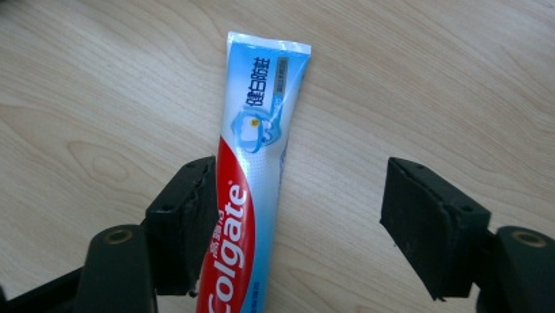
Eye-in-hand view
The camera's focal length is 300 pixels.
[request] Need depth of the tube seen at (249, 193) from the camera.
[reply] 17.2 cm
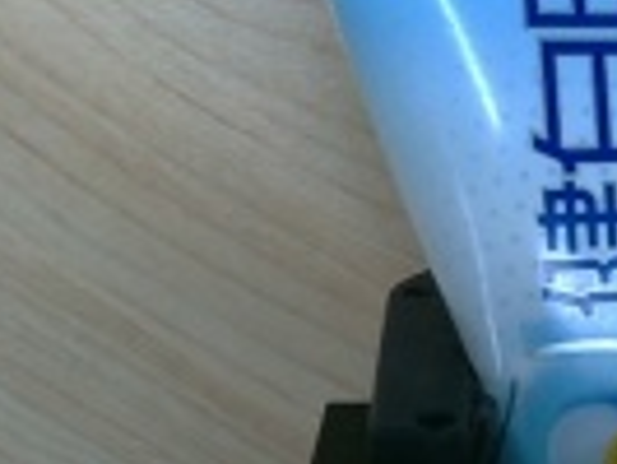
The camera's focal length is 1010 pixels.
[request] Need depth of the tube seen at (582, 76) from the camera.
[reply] 7.4 cm
